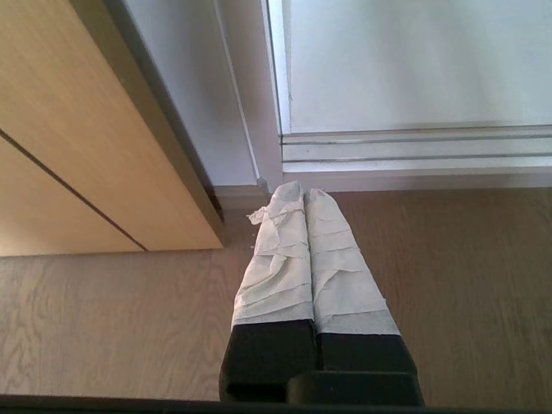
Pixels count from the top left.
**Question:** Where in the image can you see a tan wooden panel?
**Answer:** [11, 144]

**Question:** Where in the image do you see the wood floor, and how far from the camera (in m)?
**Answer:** [69, 322], 0.710 meters

